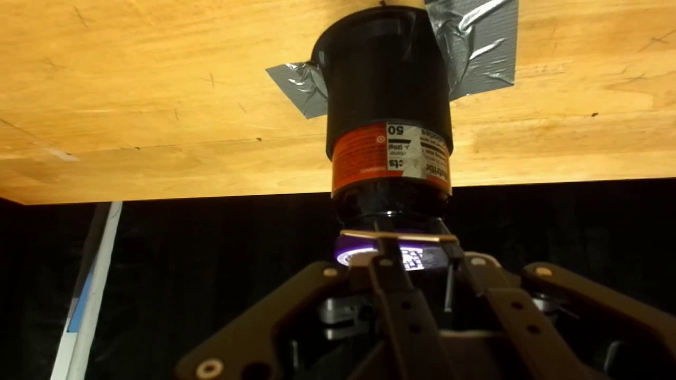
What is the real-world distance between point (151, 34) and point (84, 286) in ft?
2.35

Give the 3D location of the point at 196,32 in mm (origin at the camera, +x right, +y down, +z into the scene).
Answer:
(-90, -100, 245)

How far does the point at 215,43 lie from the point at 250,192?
0.931ft

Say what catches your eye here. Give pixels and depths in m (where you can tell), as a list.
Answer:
- bottle (359,160): 0.213 m
- elastic (362,233)

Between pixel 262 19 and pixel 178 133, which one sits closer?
pixel 262 19

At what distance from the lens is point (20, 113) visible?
0.35 m

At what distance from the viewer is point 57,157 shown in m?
0.44

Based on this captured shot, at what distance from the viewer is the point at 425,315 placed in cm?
9.3

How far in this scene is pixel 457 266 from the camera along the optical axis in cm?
13.1

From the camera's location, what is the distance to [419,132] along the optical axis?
21.5cm

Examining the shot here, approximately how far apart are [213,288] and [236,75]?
53.7cm

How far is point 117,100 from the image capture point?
32.3 centimetres

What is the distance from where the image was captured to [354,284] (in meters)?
0.12

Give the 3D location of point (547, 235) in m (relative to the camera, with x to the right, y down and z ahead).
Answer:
(0.336, 0.070, 0.626)

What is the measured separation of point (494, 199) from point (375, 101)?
0.51 metres

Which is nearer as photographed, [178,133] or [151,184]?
[178,133]

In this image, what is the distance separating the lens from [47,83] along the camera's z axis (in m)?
0.30

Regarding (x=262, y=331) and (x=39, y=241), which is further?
(x=39, y=241)
